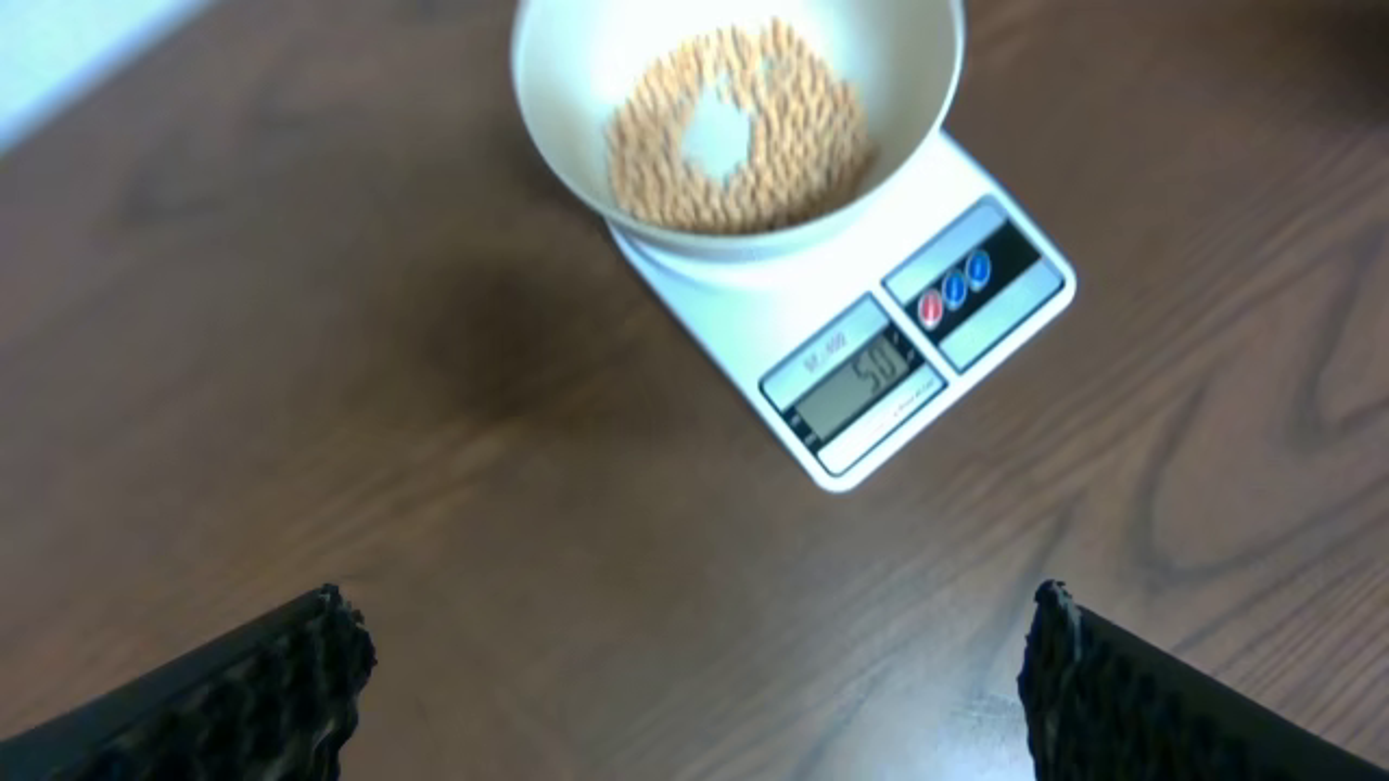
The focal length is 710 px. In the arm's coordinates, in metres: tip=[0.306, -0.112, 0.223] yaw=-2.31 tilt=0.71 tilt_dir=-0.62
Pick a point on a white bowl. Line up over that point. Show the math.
White bowl: pixel (587, 42)
Going straight down, the gripper lands at: (747, 591)
Gap right in the image ≈ -0.067 m
Gap up in the image ≈ 0.234 m
Image right, in the arm's axes = (cos(yaw), sin(yaw)) = (cos(-2.31), sin(-2.31)) = (-0.674, -0.739)
Image up, in the arm's axes = (-sin(yaw), cos(yaw)) = (0.739, -0.674)
Move = gap right × image right + gap up × image up = -0.067 × (-0.674, -0.739) + 0.234 × (0.739, -0.674) = (0.218, -0.108) m
Goal = tip + move = (0.306, -0.112) + (0.218, -0.108) = (0.524, -0.220) m
Length of the move = √(0.218² + (-0.108)²) = 0.243 m
Lined up before moving (within 0.02 m)? 0.243 ≥ 0.02, so no
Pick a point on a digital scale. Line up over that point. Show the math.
Digital scale: pixel (856, 328)
Going straight down, the gripper lands at: (747, 591)
Gap right in the image ≈ 0.051 m
Gap up in the image ≈ 0.117 m
Image right, in the arm's axes = (cos(yaw), sin(yaw)) = (cos(-2.31), sin(-2.31)) = (-0.674, -0.739)
Image up, in the arm's axes = (-sin(yaw), cos(yaw)) = (0.739, -0.674)
Move = gap right × image right + gap up × image up = 0.051 × (-0.674, -0.739) + 0.117 × (0.739, -0.674) = (0.052, -0.117) m
Goal = tip + move = (0.306, -0.112) + (0.052, -0.117) = (0.358, -0.229) m
Length of the move = √(0.052² + (-0.117)²) = 0.128 m
Lined up before moving (within 0.02 m)? 0.128 ≥ 0.02, so no
